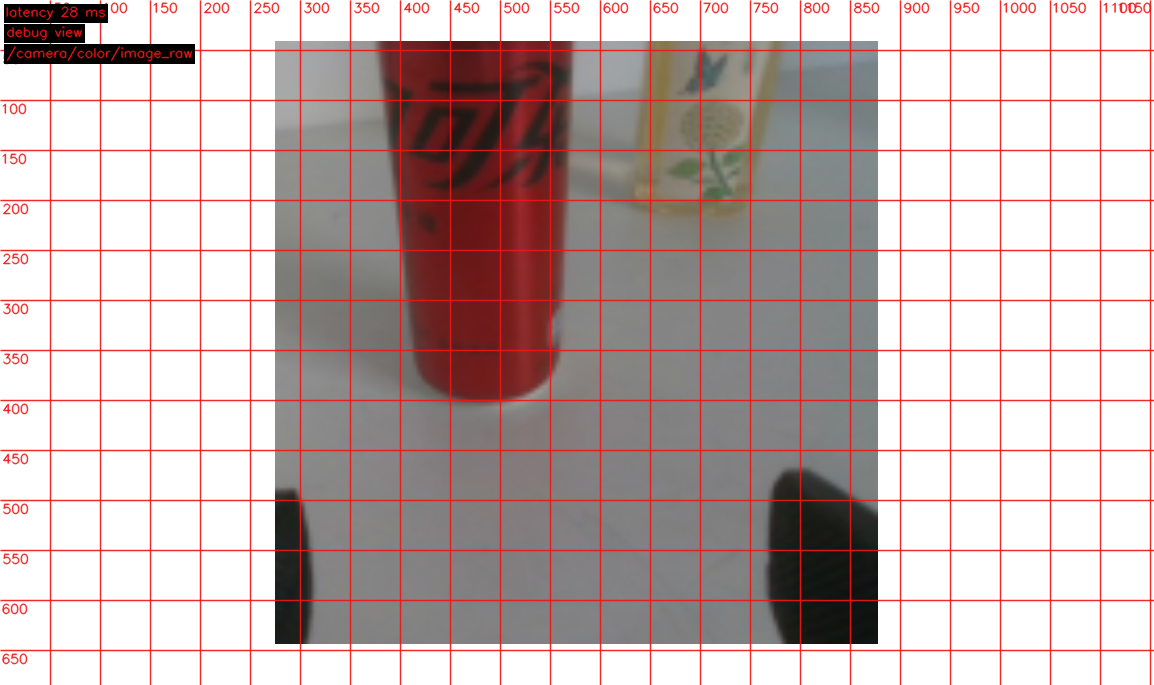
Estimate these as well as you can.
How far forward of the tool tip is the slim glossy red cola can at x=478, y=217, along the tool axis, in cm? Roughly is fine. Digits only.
13
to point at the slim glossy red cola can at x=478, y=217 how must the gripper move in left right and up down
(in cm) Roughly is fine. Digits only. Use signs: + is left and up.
2, 2
